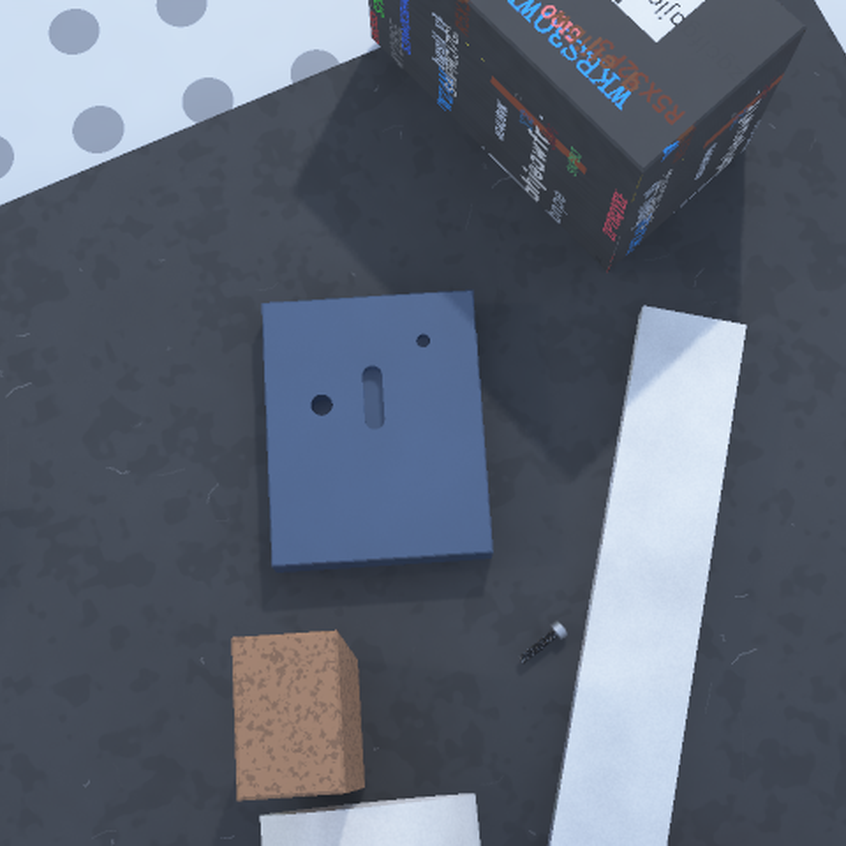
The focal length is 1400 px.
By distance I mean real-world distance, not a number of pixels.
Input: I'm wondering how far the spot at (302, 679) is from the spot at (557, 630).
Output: 0.118 metres.
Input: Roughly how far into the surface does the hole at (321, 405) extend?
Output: 0.007 metres.
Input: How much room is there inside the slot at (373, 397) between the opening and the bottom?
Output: 0.004 metres.
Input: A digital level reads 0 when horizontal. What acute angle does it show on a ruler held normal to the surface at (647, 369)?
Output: 90 deg.
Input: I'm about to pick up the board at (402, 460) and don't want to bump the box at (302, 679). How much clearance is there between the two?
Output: 0.029 metres.
